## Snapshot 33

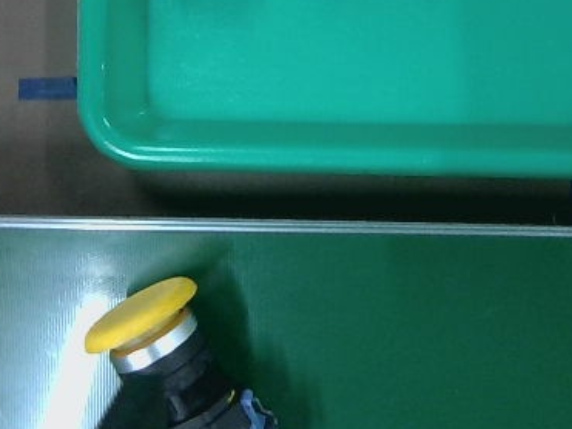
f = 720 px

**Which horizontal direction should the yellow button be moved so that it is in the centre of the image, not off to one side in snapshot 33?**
Right.

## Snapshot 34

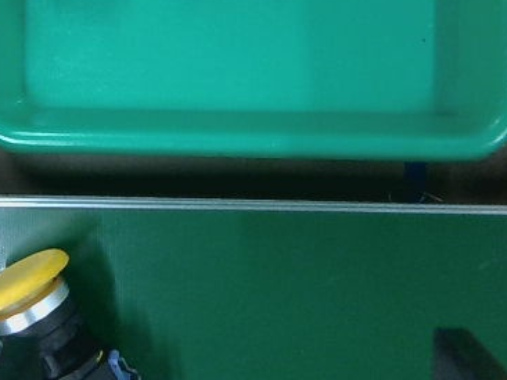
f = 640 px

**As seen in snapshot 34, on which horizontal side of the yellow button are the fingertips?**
Right.

